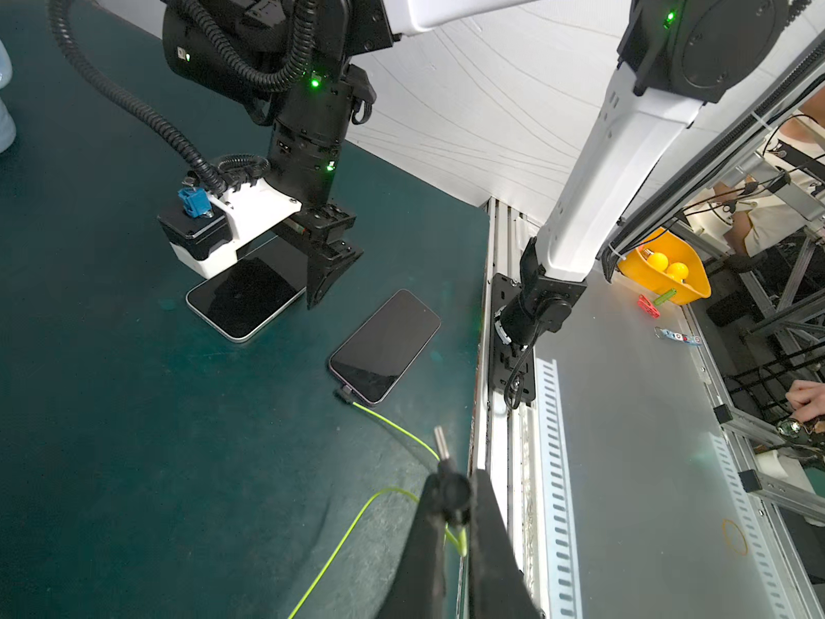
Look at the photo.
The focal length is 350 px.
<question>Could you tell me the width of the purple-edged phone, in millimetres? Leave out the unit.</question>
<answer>72</answer>
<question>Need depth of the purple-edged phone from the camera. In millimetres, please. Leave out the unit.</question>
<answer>390</answer>
